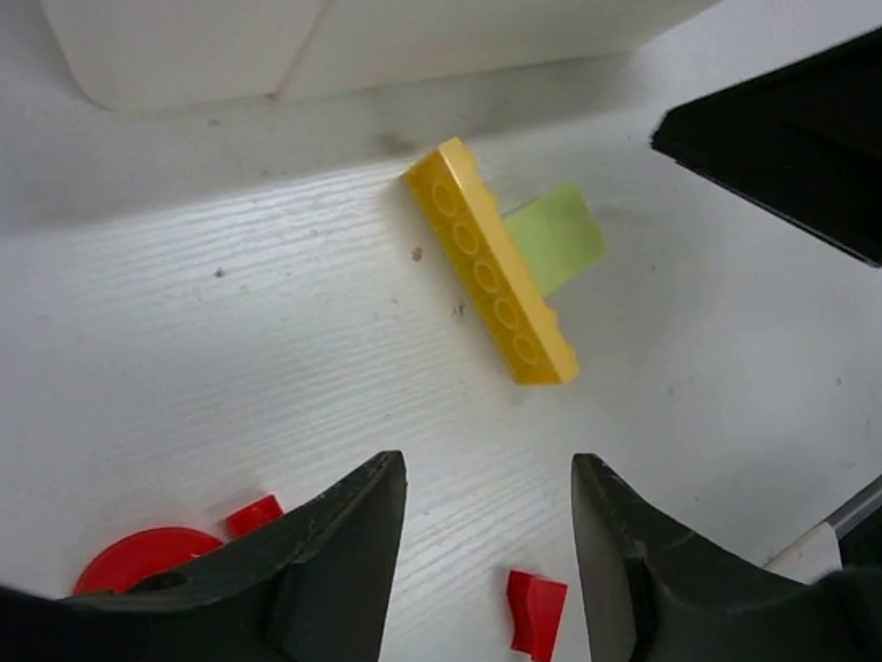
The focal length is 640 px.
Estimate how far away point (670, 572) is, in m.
0.08
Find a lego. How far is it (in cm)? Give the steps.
Position in the image: (458, 203)
Opposite edges: (431, 153), (556, 383)
Apparent size = √((556 − 431)² + (383 − 153)²) = 262 px
Physical size ≈ 9.3 cm
Depth = focal length × physical size ÷ apparent size = 640 × 9.3 ÷ 262 = 22.7 cm
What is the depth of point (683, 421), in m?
0.32
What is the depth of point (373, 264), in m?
0.23
